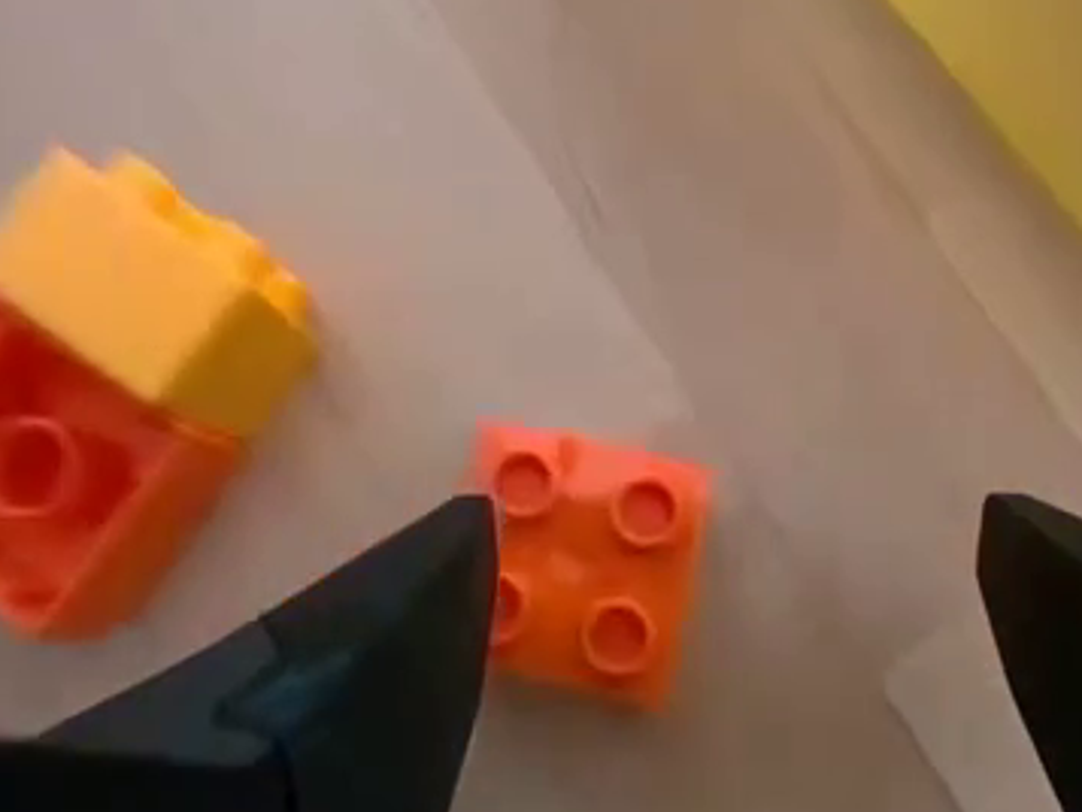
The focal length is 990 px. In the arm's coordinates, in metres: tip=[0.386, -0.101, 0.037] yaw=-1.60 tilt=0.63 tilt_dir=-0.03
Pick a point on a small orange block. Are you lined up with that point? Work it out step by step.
Small orange block: at (601, 501)
Spot straight below the gripper: (716, 582)
Offset right in the picture ≈ -0.016 m
Offset up in the picture ≈ 0.010 m
Picture right, in the arm's axes = (cos(yaw), sin(yaw)) = (cos(-1.60), sin(-1.60)) = (-0.029, -1.000)
Picture up, in the arm's axes = (-sin(yaw), cos(yaw)) = (1.000, -0.029)
Move = offset right × picture right + offset up × picture up = -0.016 × (-0.029, -1.000) + 0.010 × (1.000, -0.029) = (0.010, 0.016) m
Target = tip + move = (0.386, -0.101) + (0.010, 0.016) = (0.396, -0.085) m
Length of the move = √(0.010² + 0.016²) = 0.019 m
Lined up (within 0.02 m)? 0.019 < 0.02, so yes
